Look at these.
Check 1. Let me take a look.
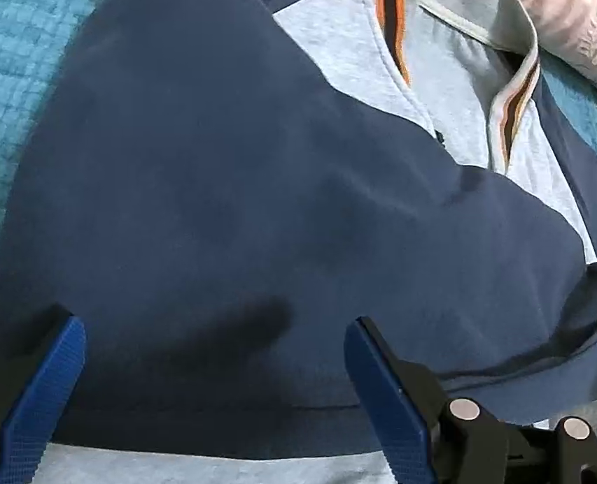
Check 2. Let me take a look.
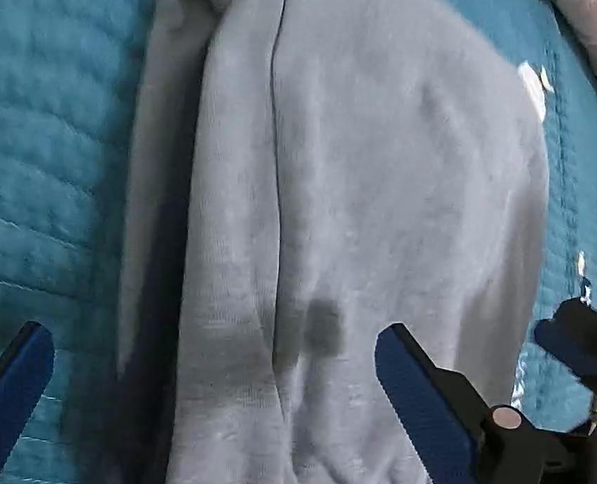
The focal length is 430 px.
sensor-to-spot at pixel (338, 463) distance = 16.4 cm.
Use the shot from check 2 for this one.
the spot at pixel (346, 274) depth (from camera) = 15.2 cm.
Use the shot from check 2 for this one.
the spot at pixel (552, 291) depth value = 38.0 cm.
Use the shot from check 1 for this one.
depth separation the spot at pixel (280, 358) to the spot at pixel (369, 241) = 2.3 cm.
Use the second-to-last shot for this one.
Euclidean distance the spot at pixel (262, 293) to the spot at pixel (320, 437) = 5.6 cm.
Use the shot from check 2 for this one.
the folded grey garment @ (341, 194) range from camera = 14.9 cm.
